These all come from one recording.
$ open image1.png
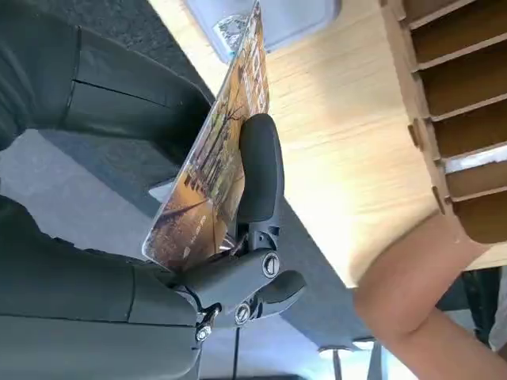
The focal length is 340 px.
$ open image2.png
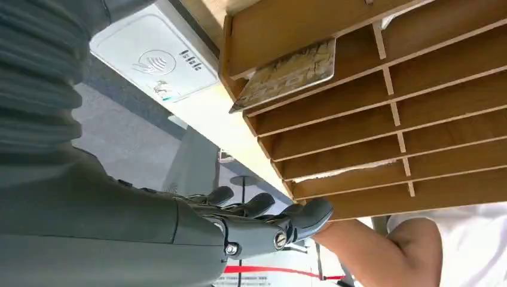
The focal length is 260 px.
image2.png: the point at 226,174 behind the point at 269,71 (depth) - 236.4 cm
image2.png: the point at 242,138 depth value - 39.2 cm
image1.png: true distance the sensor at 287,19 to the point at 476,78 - 11.2 cm
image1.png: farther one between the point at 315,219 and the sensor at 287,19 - the point at 315,219
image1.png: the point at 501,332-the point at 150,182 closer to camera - the point at 501,332
